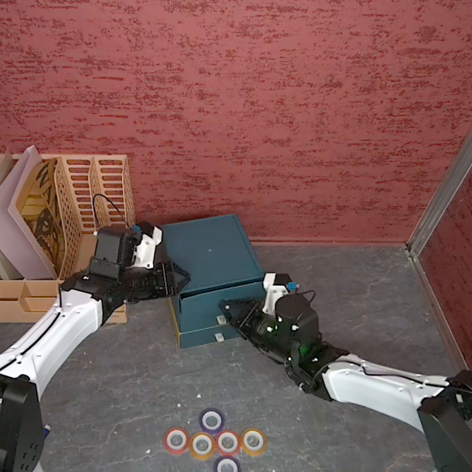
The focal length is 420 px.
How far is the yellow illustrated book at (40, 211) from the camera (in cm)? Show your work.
Opposite edges: (35, 164), (45, 258)
Physical size ≈ 22.4 cm
Size in pixels = √((45 - 35)² + (258 - 164)²) = 95 px
Depth = focal length × physical size / size in pixels = 420 × 22.4 / 95 = 99.0 cm
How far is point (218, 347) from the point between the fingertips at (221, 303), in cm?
17.8
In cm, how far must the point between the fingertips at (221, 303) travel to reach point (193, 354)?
19.0
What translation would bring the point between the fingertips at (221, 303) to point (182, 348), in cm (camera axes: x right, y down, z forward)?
-8.5, 11.3, 13.2
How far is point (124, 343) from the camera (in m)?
1.025
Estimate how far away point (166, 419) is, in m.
0.906
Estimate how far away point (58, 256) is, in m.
1.078
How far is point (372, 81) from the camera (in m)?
0.906
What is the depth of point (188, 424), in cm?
89.9
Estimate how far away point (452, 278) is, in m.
1.110
